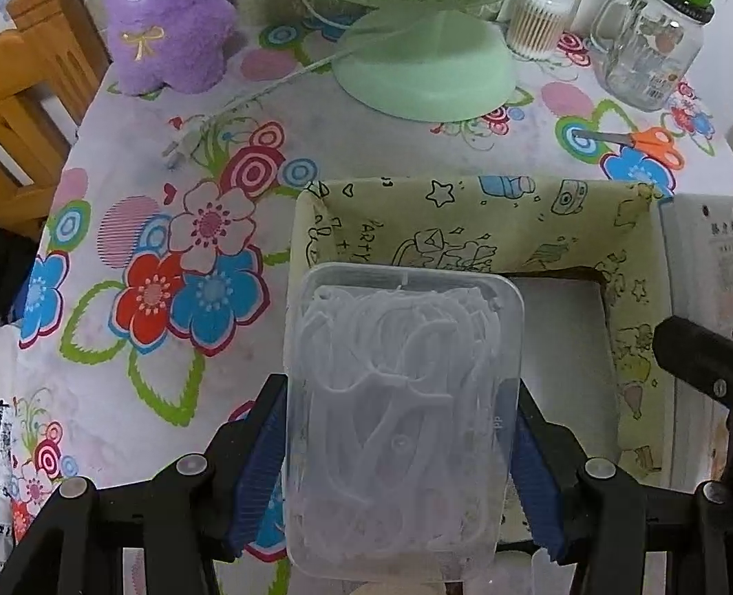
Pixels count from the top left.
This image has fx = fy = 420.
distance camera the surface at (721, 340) 0.092m.
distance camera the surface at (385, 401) 0.102m.
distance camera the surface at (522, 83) 0.346m.
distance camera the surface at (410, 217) 0.197m.
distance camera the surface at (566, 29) 0.392m.
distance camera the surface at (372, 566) 0.097m.
